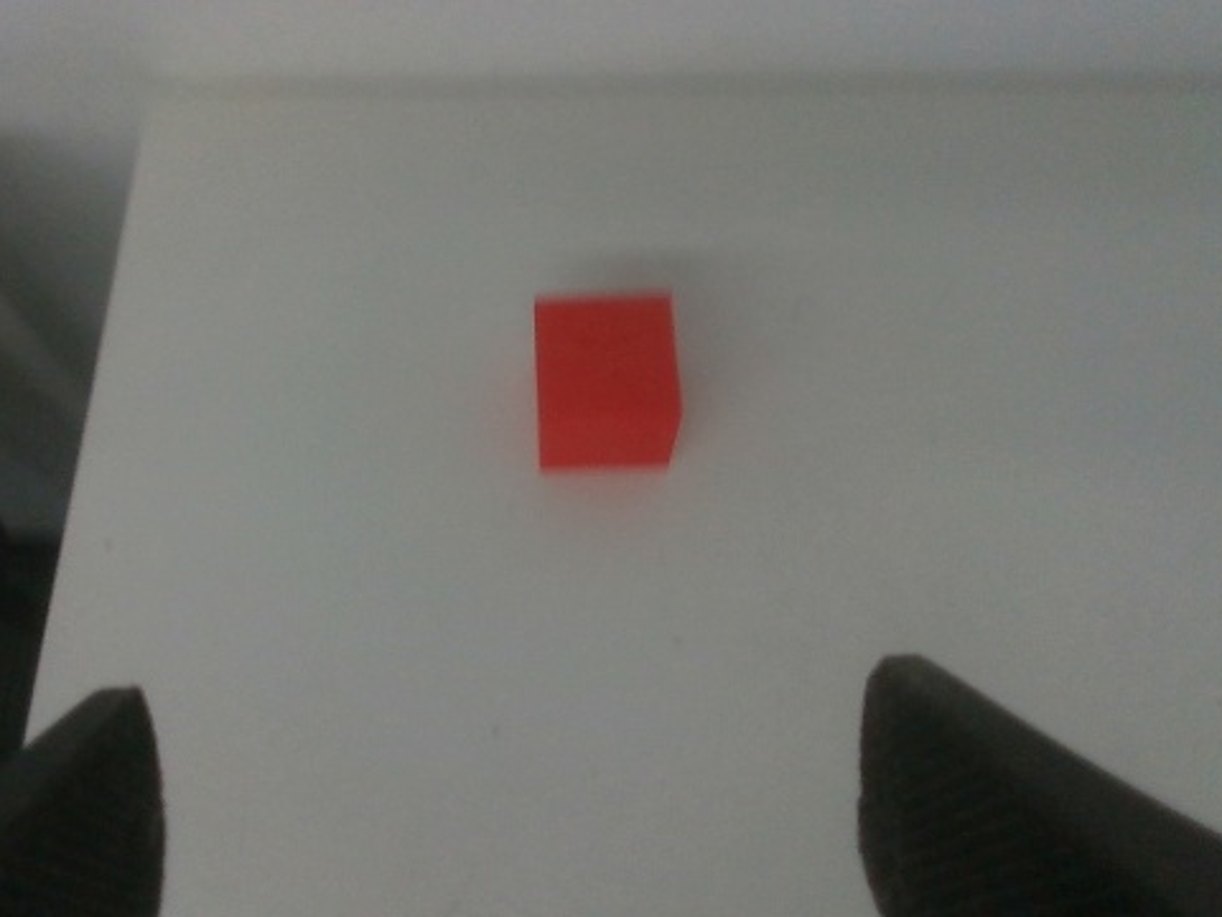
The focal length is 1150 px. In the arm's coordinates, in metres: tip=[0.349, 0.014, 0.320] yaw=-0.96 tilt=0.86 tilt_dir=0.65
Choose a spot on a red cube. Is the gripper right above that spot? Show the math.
Red cube: pixel (604, 332)
Spot straight below the gripper: below the image
Offset right in the image ≈ 0.030 m
Offset up in the image ≈ 0.205 m
Image right, in the arm's axes = (cos(yaw), sin(yaw)) = (cos(-0.96), sin(-0.96)) = (0.574, -0.819)
Image up, in the arm's axes = (-sin(yaw), cos(yaw)) = (0.819, 0.574)
Move = offset right × image right + offset up × image up = 0.030 × (0.574, -0.819) + 0.205 × (0.819, 0.574) = (0.185, 0.093) m
Goal = tip + move = (0.349, 0.014) + (0.185, 0.093) = (0.534, 0.107) m
Length of the move = √(0.185² + 0.093²) = 0.207 m
Lined up (within 0.02 m)? 0.207 ≥ 0.02, so no
